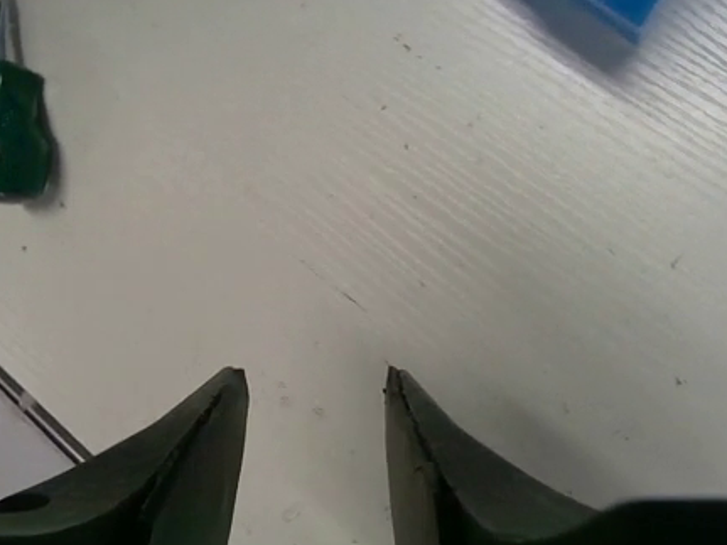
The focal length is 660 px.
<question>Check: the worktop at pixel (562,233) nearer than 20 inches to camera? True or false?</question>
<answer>true</answer>
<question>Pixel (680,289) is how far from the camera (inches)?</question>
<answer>8.9</answer>
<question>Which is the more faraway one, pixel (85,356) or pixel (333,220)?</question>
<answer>pixel (85,356)</answer>
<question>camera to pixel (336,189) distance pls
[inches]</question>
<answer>10.3</answer>
